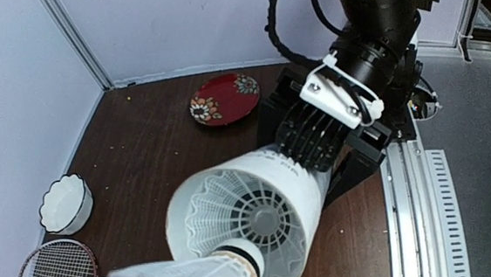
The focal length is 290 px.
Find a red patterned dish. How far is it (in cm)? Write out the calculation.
Location: (229, 96)
Opposite edges: (190, 113), (258, 86)
Size in pixels = sqrt((258 - 190)^2 + (113 - 86)^2) = 73 px
Physical size: about 15.8 cm
Distance from the camera = focal length * physical size / size in pixels = 290 * 15.8 / 73 = 62.8 cm
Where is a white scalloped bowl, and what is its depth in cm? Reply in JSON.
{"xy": [66, 206], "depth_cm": 56.2}
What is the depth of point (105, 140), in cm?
66.1
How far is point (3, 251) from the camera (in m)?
0.462
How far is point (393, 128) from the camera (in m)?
0.492
